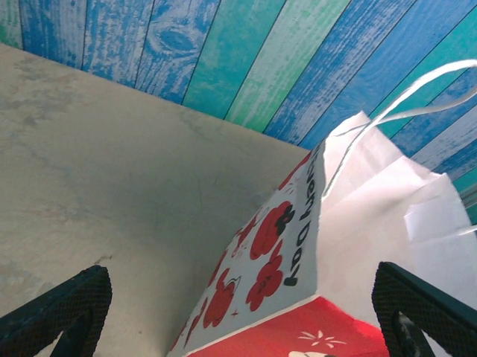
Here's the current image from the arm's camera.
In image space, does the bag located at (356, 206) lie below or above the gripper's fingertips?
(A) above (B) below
A
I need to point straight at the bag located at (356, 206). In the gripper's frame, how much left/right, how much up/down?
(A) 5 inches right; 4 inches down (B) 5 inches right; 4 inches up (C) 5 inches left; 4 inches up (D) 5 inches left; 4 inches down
A
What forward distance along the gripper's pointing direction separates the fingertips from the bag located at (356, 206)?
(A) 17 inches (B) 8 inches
B
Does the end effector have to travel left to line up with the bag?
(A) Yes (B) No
B
